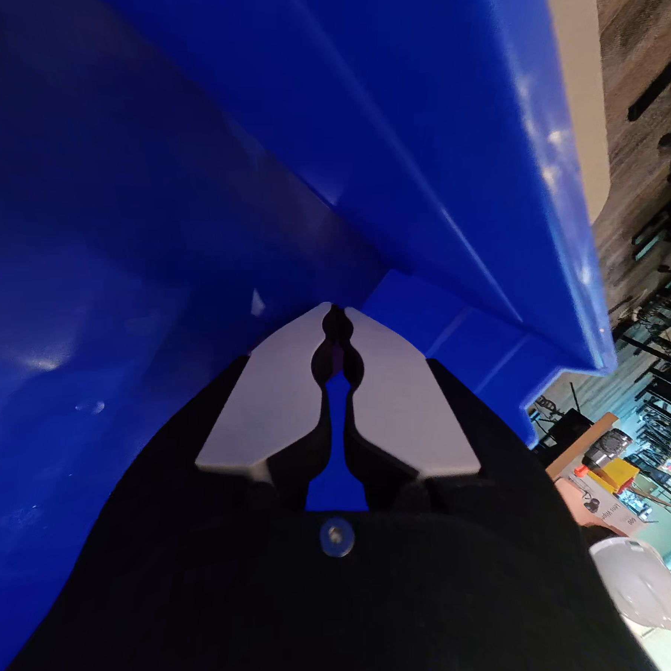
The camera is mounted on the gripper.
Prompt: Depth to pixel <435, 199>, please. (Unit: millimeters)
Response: 61 millimeters

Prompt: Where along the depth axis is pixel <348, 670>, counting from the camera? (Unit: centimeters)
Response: 3.9 centimeters

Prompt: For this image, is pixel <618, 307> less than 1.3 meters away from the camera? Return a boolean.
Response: false

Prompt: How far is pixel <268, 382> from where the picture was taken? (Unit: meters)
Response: 0.087 meters

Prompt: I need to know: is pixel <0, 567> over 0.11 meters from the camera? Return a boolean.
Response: true

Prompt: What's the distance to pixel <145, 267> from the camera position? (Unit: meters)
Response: 0.113 meters

